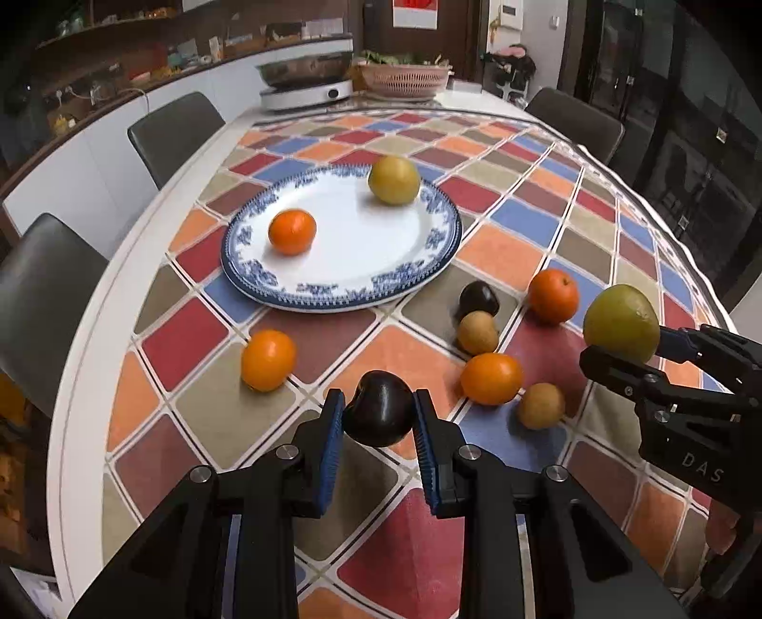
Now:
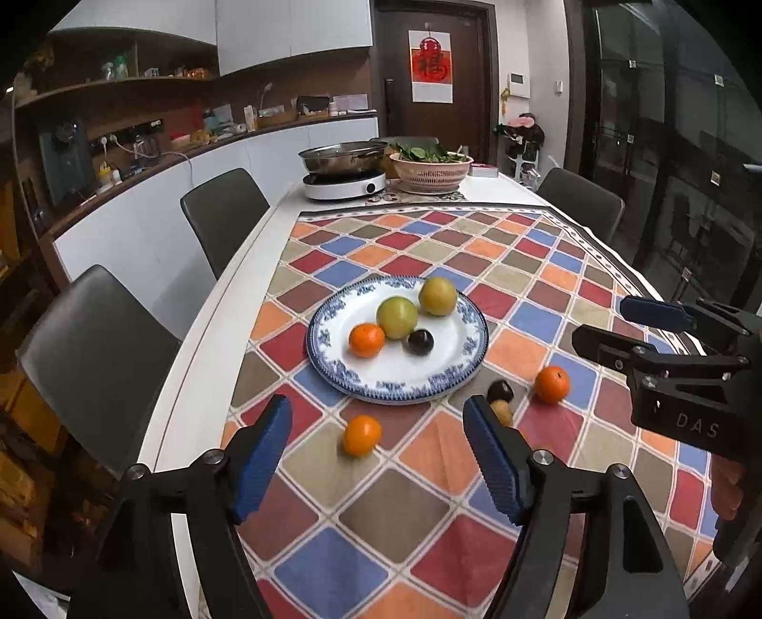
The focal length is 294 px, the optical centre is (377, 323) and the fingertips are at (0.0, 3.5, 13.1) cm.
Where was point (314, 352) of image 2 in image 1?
[227, 253]
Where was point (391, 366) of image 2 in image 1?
[324, 265]
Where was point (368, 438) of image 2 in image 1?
[273, 363]
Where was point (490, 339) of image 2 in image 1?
[464, 233]
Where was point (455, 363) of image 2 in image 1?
[413, 259]
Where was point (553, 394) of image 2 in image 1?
[556, 309]
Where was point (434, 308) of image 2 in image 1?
[388, 193]
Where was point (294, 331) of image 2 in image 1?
[216, 235]
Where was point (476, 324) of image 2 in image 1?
[444, 213]
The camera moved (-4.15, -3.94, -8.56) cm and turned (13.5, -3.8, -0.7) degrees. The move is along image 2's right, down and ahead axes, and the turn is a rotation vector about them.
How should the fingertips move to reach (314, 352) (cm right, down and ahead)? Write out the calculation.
Same point in image 1: (227, 253)
Lens distortion: too large to triangulate
Estimated depth: about 32.5 cm
Right of the camera: about -7.2 cm
Down from the camera: about 3.3 cm
Offset = (right, down, depth) - fingertips = (-7.2, 3.3, 32.5) - (0.0, 3.5, 13.1) = (-7.2, -0.2, 19.4) cm
Between the fingers? no
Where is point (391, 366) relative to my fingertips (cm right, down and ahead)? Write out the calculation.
Same point in image 1: (324, 265)
Lens distortion: small
With the camera's turn undone = (324, 265) rotated by (-13.5, 3.8, 0.7) degrees = (345, 335)
Shift in x = 345 - 391 = -46 px
Pixels from centre = 345 - 377 = -32 px
Depth = (focal length * move right - pixels from centre * move ahead) / shift = (294 * (-4.15) - (-32) * (-8.56)) / (-46) = (-1220.1 - 273.92) / (-46) = -1494.02 / (-46) = 32.5 cm
Right of the camera = (x - centre x) * depth / focal length = (391 - 377) * 32.5 / 294 = 1.5 cm
Down from the camera = (y - centre y) * depth / focal length = (366 - 323) * 32.5 / 294 = 4.8 cm
Offset = (right, down, depth) - fingertips = (1.5, 4.8, 32.5) - (0.0, 3.5, 13.1) = (1.5, 1.3, 19.4) cm
Between the fingers? no
